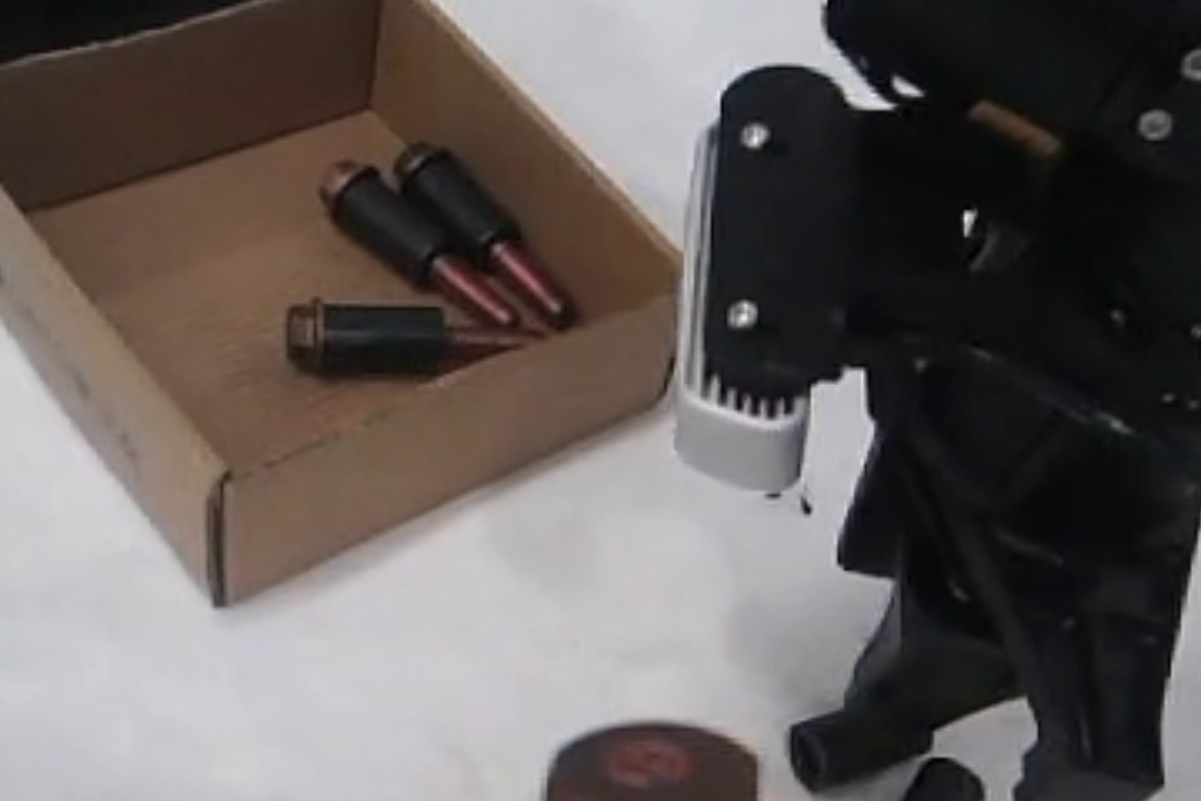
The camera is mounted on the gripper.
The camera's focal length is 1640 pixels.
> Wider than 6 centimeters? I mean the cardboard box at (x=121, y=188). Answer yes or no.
yes
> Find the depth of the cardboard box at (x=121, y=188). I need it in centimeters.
50.2 centimeters
